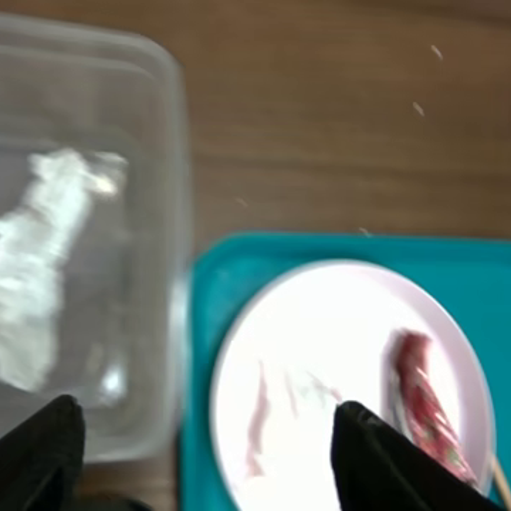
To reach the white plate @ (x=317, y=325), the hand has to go right.
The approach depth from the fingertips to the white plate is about 0.184 m.
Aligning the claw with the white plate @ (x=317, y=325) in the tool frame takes 0.071 m to the right and 0.103 m down.
